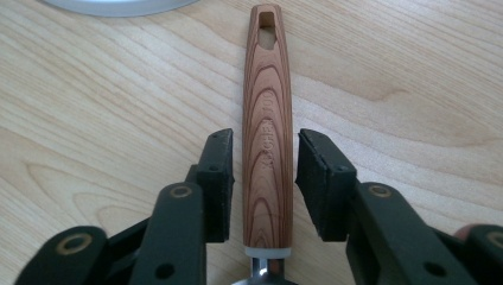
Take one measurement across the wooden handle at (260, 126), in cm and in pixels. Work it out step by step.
Real size ≈ 1.8 cm
Edge pixels: (243, 126), (291, 126)
Size in pixels = 291 − 243 = 48 px
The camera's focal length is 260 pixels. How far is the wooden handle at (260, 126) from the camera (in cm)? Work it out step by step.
Distance from the camera = focal length × real size / size in pixels = 260 × 1.8 / 48 = 9.8 cm
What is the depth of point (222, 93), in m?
0.14
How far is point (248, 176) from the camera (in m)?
0.09
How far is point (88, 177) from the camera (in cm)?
13.2
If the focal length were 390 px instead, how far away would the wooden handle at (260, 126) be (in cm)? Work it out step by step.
Distance from the camera = focal length × real size / size in pixels = 390 × 1.8 / 48 = 14.6 cm
